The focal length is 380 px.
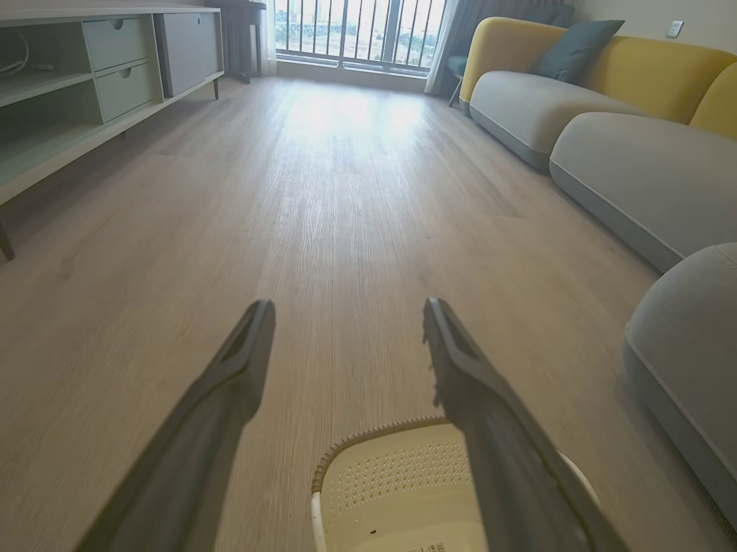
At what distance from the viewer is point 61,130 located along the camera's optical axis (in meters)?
1.077

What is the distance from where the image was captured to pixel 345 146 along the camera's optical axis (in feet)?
6.106

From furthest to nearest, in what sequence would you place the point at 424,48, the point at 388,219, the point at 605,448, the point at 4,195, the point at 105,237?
the point at 424,48 > the point at 388,219 > the point at 105,237 > the point at 4,195 > the point at 605,448

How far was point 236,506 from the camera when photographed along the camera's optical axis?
517mm

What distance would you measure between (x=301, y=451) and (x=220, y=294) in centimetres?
43.2

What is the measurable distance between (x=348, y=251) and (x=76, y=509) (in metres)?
0.786

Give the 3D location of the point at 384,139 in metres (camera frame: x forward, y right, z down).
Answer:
(2.052, 0.082, -0.755)

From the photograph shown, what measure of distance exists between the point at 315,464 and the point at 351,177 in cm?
119.4

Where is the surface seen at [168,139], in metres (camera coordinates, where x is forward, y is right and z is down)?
(1.657, -0.911, -0.619)

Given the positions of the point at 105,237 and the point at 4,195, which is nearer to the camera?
the point at 4,195

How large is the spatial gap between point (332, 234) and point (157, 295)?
50.9 cm

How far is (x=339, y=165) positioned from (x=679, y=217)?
3.960 feet

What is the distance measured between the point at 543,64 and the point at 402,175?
154.4 cm

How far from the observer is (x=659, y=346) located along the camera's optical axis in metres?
0.648

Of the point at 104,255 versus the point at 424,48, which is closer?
the point at 104,255

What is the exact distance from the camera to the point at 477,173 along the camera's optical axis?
1771 mm

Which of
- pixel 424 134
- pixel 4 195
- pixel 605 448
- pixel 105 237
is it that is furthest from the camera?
pixel 424 134

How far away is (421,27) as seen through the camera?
328.1 centimetres

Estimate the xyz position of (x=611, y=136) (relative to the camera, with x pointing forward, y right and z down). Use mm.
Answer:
(1354, 882, -507)

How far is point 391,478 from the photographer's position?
498mm

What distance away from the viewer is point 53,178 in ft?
4.049

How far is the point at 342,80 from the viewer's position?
3340 millimetres

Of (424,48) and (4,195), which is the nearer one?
(4,195)
